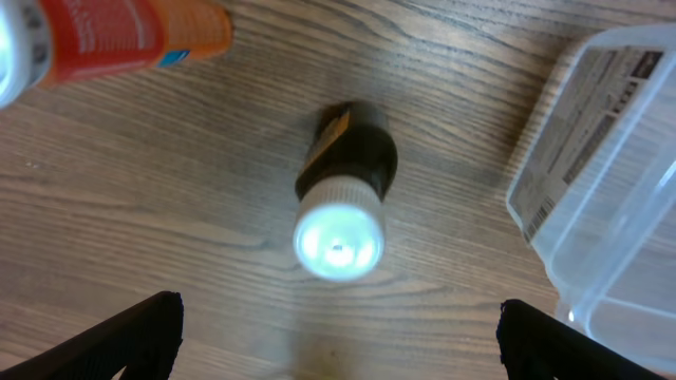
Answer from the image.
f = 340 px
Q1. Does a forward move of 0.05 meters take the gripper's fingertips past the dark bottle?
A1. Yep.

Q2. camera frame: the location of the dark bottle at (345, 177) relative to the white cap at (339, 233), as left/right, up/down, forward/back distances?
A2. 0.002 meters to the right, 0.017 meters up, 0.008 meters forward.

